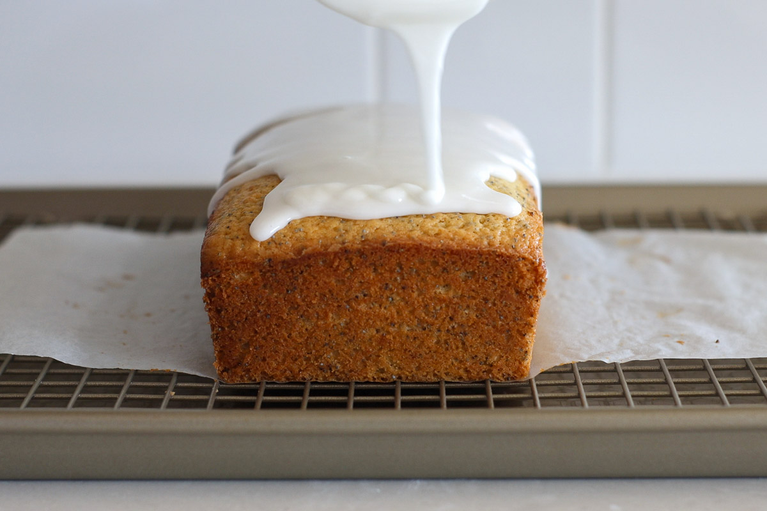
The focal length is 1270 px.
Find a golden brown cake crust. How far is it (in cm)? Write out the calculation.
Location: (374, 293)
Endpoints: (206, 296), (542, 291)
Apparent size = sqrt((542 - 206)^2 + (296 - 291)^2) = 336 px
Real size: about 10.8 cm
Distance = focal length * real size / apparent size = 1270 * 10.8 / 336 = 40.8 cm
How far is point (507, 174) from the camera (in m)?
0.439
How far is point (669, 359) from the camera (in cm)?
42.5
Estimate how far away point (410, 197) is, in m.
0.409
